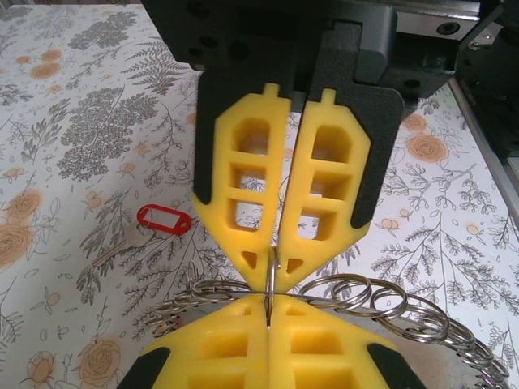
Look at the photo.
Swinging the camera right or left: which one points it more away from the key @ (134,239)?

right

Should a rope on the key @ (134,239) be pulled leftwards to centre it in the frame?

no

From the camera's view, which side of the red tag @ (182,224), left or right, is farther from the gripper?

left

